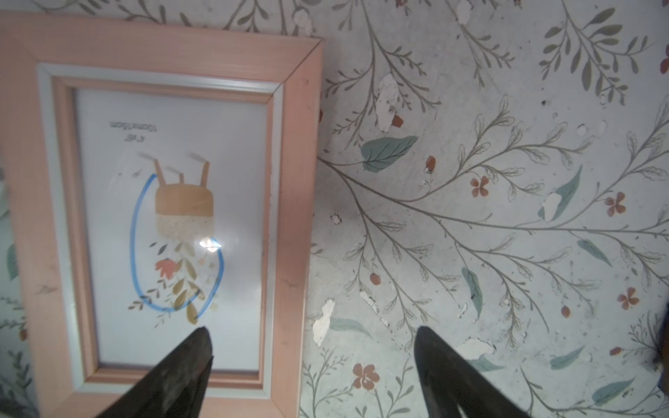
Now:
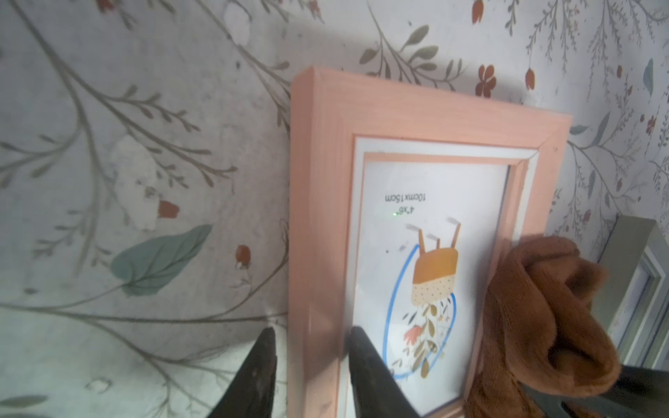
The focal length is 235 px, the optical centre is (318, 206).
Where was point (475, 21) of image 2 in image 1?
out of view
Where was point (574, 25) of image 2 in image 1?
out of view
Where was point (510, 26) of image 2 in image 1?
out of view
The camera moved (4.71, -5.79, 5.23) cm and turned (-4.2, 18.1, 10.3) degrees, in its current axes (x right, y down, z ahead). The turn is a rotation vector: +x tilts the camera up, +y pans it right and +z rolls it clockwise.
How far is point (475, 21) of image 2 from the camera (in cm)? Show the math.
Same point in image 1: out of view, so can't triangulate
Estimated depth: about 10.9 cm
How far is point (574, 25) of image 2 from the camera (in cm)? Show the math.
Same point in image 1: out of view, so can't triangulate
Estimated depth: about 13.6 cm
